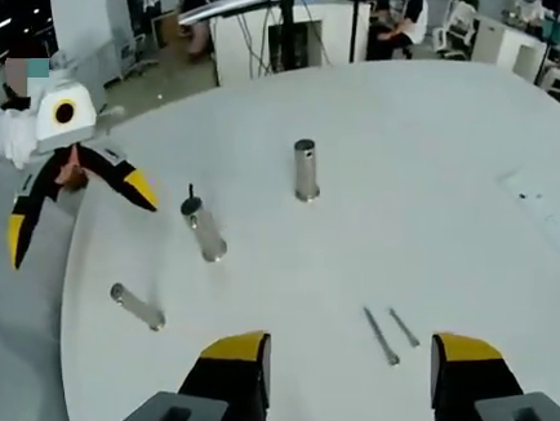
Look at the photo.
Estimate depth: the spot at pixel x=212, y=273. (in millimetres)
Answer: Along the camera's viewing axis, the spot at pixel x=212, y=273 is 241 mm out.
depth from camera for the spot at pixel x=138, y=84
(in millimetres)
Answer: Looking through the camera, the spot at pixel x=138, y=84 is about 2865 mm away.
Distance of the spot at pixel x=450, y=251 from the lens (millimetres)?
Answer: The spot at pixel x=450, y=251 has a depth from the camera of 219 mm.
